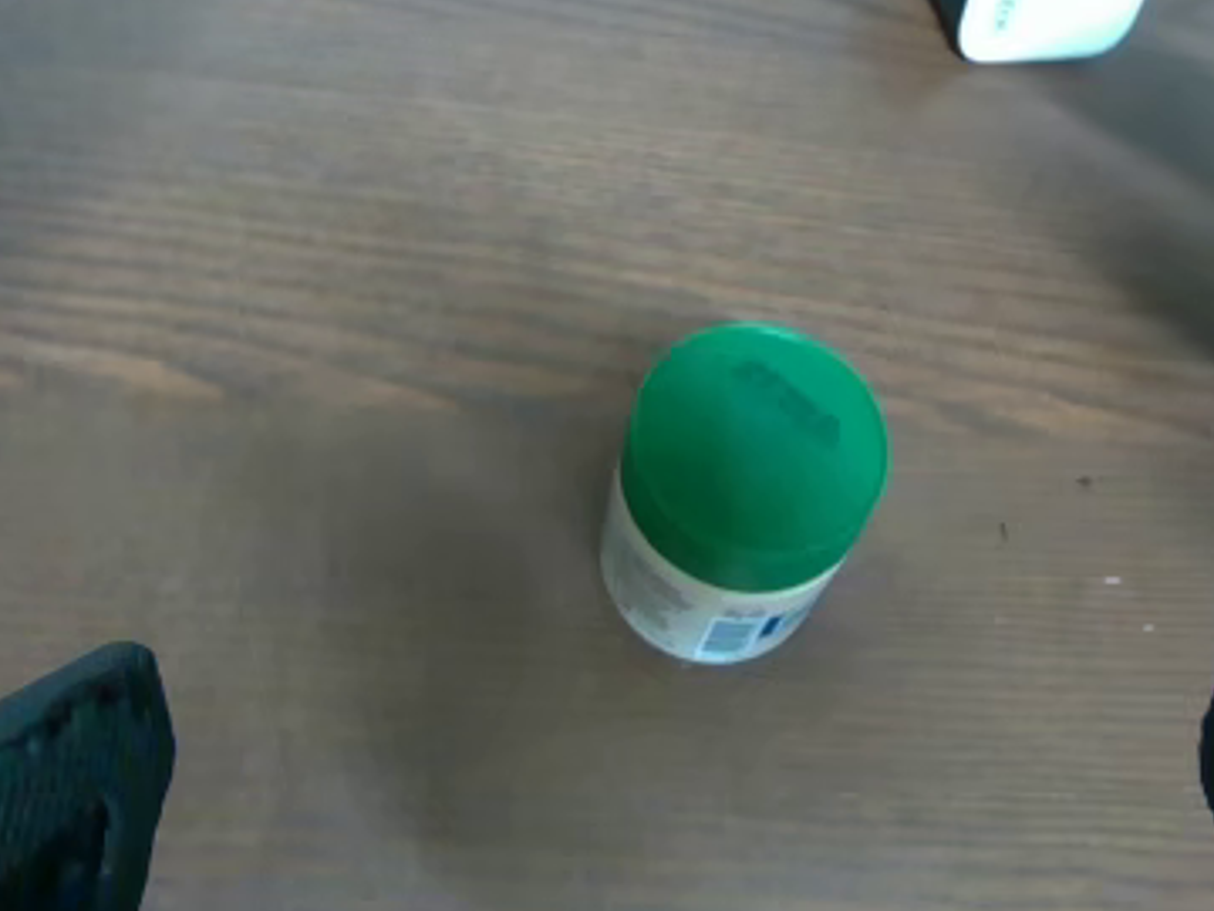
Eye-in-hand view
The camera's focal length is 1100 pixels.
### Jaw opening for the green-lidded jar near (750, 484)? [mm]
59 millimeters

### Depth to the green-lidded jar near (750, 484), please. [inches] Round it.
10 inches

